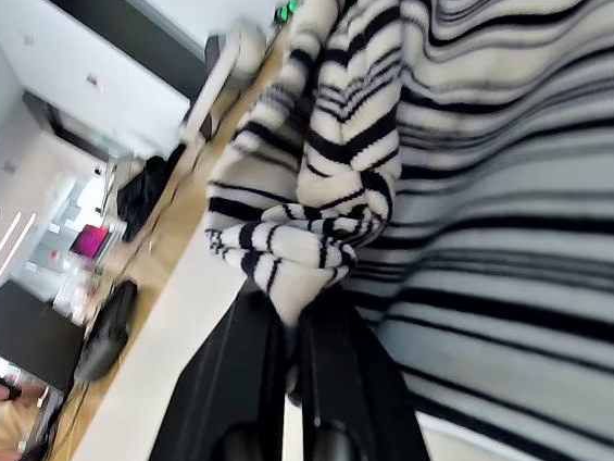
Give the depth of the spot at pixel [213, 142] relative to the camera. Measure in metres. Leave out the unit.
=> 0.742
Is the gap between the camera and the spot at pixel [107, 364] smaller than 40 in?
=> Yes.
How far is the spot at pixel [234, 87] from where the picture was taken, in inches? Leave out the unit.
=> 27.0
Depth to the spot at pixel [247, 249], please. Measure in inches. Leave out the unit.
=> 2.9
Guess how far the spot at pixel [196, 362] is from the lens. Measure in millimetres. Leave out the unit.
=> 59
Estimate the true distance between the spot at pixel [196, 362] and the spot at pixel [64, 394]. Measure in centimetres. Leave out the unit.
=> 80.3
